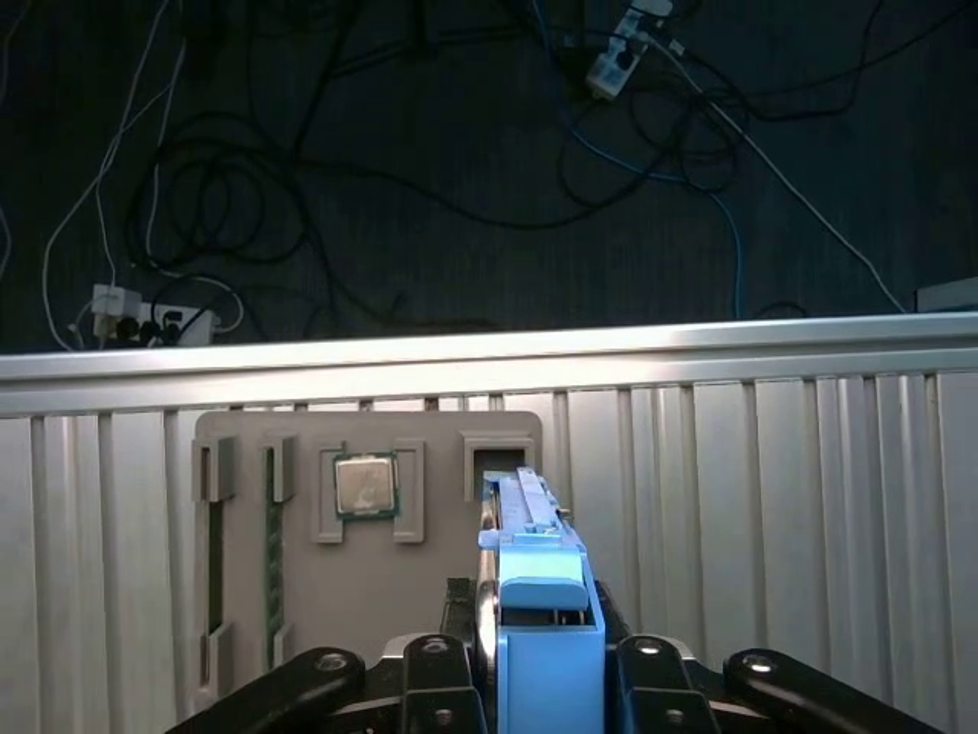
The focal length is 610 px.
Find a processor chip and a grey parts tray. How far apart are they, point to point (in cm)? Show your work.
Processor chip: at (364, 477), depth ≈ 34.9 cm
Grey parts tray: at (338, 519), depth ≈ 35.2 cm
Difference in the image plane ≈ 2.9 cm
Depth difference = 35.2 - 34.9 = 0.3 cm
Distance = √(difference in the image plane² + depth difference²) = √(2.9² + 0.3²) = 2.9 cm
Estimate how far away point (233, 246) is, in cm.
119.6
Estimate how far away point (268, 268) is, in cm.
119.6
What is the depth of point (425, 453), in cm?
36.2
